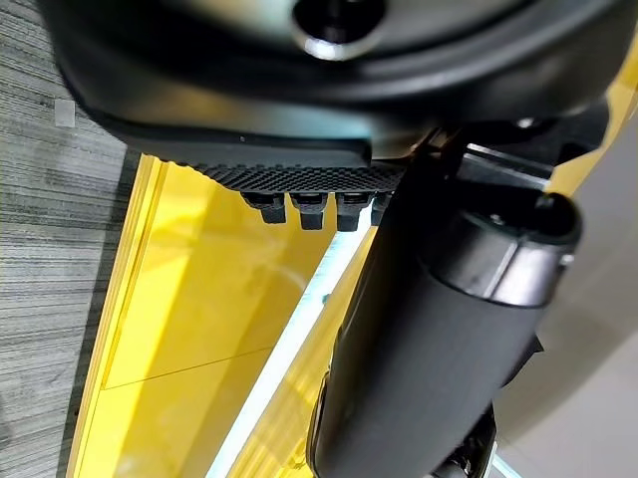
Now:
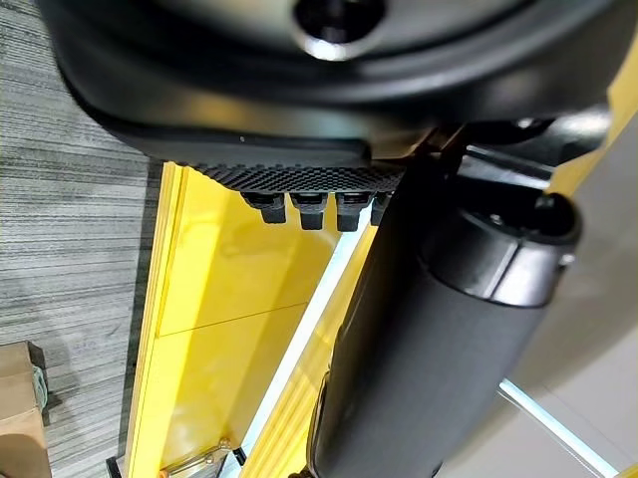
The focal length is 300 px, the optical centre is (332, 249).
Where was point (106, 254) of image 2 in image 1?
[55, 297]
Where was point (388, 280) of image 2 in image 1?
on the gripper
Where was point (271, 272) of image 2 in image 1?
[235, 318]
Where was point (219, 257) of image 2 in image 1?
[180, 305]
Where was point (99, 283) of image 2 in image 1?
[44, 327]
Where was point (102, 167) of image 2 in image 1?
[61, 210]
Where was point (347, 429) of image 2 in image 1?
on the gripper
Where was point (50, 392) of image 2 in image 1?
out of view
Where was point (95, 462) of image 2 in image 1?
out of view
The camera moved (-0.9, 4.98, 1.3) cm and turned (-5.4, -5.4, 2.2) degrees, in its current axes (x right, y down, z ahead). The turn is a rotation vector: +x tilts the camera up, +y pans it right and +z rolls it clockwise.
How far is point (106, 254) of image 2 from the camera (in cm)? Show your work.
Same point in image 1: (55, 297)
Lens distortion: small
With the camera's turn undone = (55, 297) rotated by (5.4, 5.4, -2.2) degrees = (107, 275)
Shift in y = 275 - 254 = 21 px
Pixels from centre = 275 - 249 = 26 px
Depth = (focal length * move down - pixels from centre * move ahead) / shift = (300 * 4.98 - 26 * 1.3) / 21 = (1494 - 33.8) / 21 = 1460.2 / 21 = 69.5 cm
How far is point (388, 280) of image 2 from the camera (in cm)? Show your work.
Same point in image 1: it moves with the camera, so can't triangulate
Estimated depth ≈ 6.2 cm
